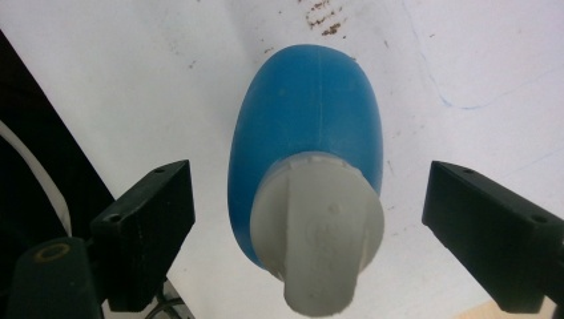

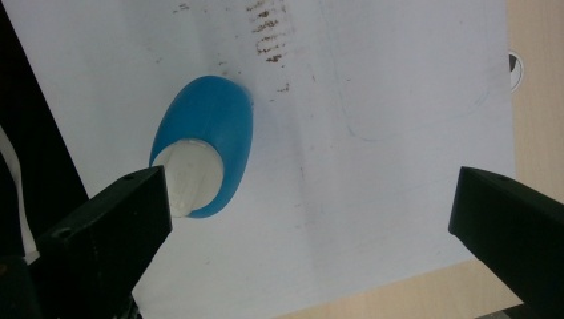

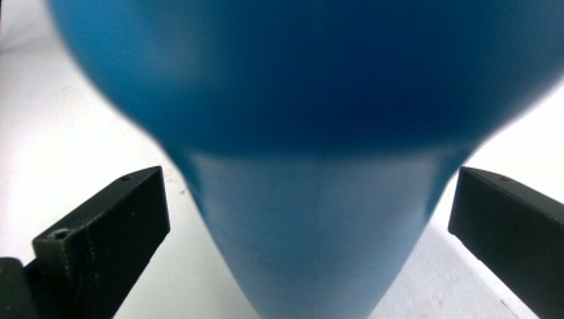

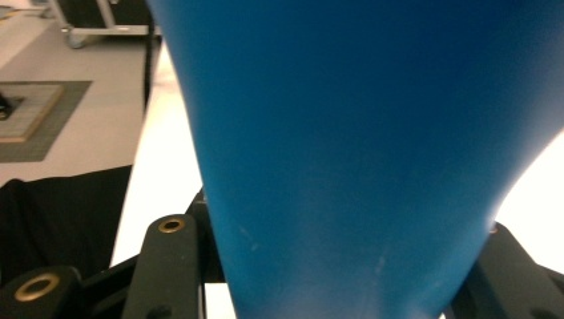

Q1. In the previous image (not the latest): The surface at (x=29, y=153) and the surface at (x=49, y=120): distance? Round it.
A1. 4 centimetres

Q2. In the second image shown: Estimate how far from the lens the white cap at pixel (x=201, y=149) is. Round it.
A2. 13 centimetres

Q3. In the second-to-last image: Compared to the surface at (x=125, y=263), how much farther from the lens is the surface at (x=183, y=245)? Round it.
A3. 10 centimetres

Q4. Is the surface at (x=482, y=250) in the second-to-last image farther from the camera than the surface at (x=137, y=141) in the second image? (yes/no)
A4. no

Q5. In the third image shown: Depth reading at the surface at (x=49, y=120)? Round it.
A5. 25 centimetres

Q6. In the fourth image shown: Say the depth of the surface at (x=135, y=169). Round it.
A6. 28 centimetres

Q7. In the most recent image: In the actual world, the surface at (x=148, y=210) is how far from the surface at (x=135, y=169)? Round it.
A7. 5 centimetres

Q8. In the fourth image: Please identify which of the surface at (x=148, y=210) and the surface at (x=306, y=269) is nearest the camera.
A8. the surface at (x=306, y=269)

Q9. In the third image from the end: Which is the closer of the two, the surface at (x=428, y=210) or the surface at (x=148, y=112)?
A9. the surface at (x=148, y=112)

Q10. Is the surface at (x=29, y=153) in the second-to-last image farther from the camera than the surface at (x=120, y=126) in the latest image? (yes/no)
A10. no

